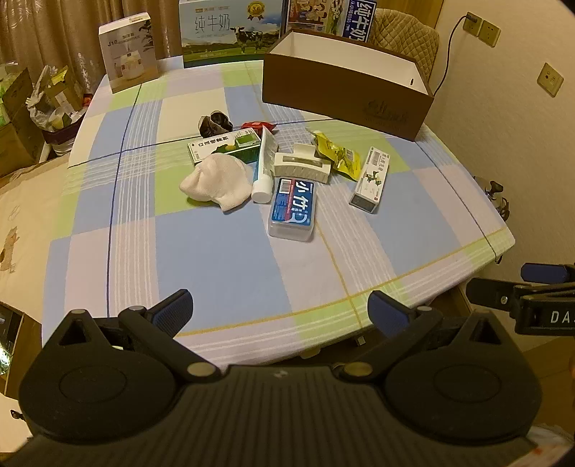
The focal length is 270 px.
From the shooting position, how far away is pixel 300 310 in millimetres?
298

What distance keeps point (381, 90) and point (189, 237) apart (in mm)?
426

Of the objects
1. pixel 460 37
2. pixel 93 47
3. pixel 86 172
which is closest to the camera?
pixel 86 172

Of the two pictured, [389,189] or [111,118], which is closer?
[389,189]

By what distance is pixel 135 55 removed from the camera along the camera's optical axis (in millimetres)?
492

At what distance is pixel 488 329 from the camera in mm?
68

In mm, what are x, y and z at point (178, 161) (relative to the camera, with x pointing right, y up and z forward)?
(-173, 113, 418)

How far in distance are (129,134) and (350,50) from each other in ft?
1.89

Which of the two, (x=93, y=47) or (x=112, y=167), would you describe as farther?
(x=93, y=47)

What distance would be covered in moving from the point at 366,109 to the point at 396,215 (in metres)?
0.24

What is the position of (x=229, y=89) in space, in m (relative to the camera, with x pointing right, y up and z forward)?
(-0.121, 0.324, 0.557)

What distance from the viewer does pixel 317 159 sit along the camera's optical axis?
1.326 ft

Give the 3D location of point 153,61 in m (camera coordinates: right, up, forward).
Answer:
(-0.329, 0.431, 0.535)

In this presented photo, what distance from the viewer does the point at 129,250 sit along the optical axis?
12.56 inches

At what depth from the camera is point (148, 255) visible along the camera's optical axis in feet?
1.05

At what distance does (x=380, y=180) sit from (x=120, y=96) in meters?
0.64

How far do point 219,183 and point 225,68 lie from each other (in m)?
0.47

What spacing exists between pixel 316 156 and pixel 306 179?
0.04 metres

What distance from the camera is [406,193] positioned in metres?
0.42

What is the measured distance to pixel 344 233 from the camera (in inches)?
14.25

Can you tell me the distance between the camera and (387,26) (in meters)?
0.71

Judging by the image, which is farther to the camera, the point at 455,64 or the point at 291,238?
the point at 455,64

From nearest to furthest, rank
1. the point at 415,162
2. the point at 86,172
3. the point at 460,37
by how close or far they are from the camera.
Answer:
the point at 86,172
the point at 415,162
the point at 460,37
